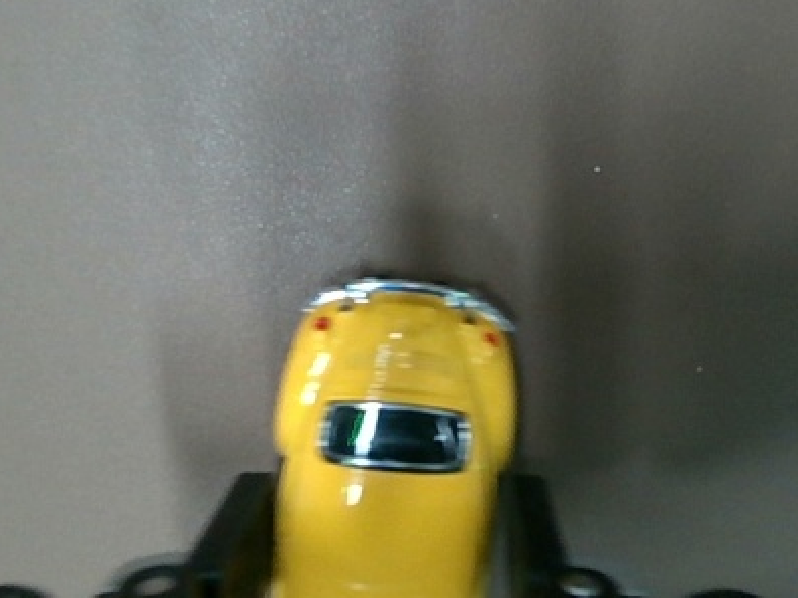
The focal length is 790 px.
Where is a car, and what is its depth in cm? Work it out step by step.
Position in the image: (388, 435)
Edge pixels: (278, 484), (495, 500)
Span in the image = √((495 − 278)² + (500 − 484)²) = 218 px
True span ≈ 3.9 cm
Distance from the camera = focal length × true span ÷ span in the image = 790 × 3.9 ÷ 218 = 14.1 cm
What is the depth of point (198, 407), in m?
0.162
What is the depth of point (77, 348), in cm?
16.0
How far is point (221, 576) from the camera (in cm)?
12.4
